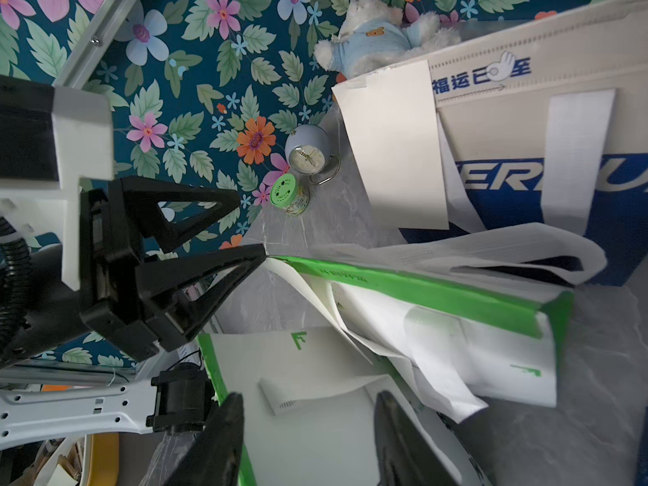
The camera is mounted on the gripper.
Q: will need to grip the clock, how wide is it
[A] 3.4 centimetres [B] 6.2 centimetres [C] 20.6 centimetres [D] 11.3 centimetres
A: D
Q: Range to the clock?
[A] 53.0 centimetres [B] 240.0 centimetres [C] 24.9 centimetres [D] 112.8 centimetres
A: A
